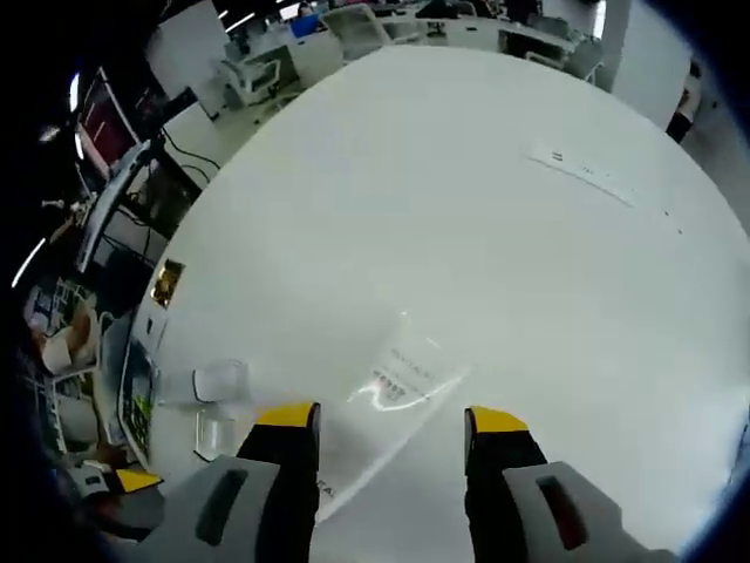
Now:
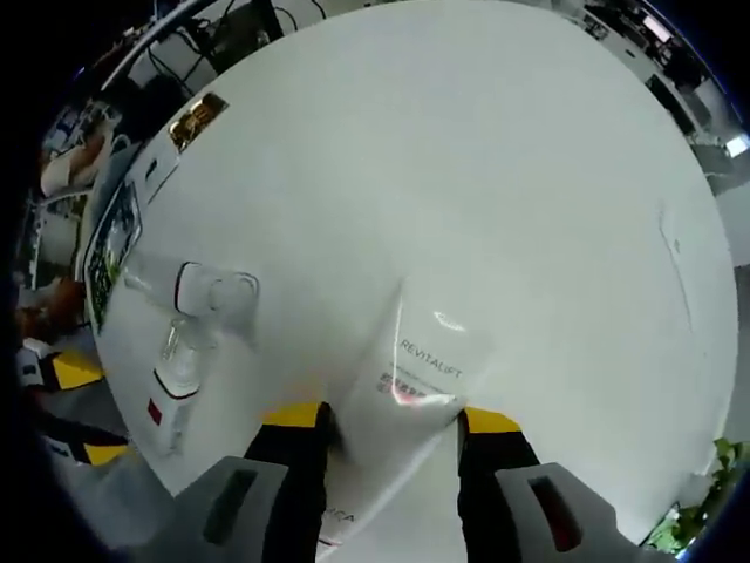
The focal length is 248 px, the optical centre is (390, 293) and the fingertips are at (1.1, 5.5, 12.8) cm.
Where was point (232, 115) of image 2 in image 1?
[194, 267]
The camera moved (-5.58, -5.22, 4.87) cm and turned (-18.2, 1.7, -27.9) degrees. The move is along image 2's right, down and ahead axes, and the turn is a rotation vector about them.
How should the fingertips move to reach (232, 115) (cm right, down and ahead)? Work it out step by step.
Match in image 1: (194, 267)
Lens distortion: too large to triangulate
Depth by eye: about 13.8 cm
Right of the camera: about -13.6 cm
Down from the camera: about -15.3 cm
From the fingertips = (right, down, depth) - fingertips = (-13.6, -15.3, 13.8) - (1.1, 5.5, 12.8) = (-14.7, -20.8, 1.0) cm
Between the fingers? no
